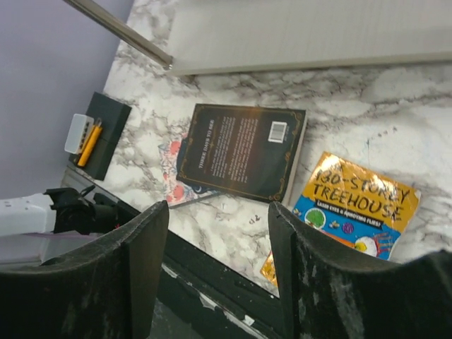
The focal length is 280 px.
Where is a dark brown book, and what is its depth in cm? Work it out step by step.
Position in the image: (242, 153)
Opposite edges: (232, 194), (251, 107)
Apparent span = √((251 − 232)² + (194 − 107)²) = 89 px
Real span ≈ 14.3 cm
Distance from the camera = focal length × real span ÷ apparent span = 280 × 14.3 ÷ 89 = 45.0 cm
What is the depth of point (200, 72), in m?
0.496
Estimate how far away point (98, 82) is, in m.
0.806
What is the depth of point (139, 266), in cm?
10.0
